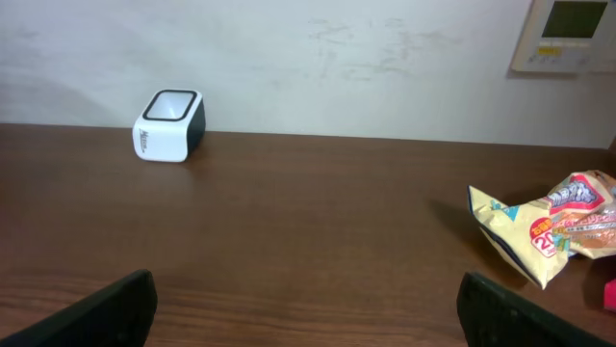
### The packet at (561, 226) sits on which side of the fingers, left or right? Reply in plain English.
The packet at (561, 226) lies to the gripper's right.

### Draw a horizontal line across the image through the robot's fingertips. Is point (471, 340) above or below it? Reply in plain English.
Point (471, 340) appears below the robot's fingertips in the image.

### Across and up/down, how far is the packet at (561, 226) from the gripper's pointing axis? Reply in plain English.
In the tool frame, pointing the fingers straight at the packet at (561, 226) calls for a shift of 0.263 m right and 0.112 m down.

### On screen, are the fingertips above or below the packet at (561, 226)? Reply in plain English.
In the picture, the fingertips are below the packet at (561, 226).

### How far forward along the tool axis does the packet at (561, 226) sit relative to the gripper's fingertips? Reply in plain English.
Only counting the approach direction, the packet at (561, 226) is forward of the fingertip plane by 0.198 m.

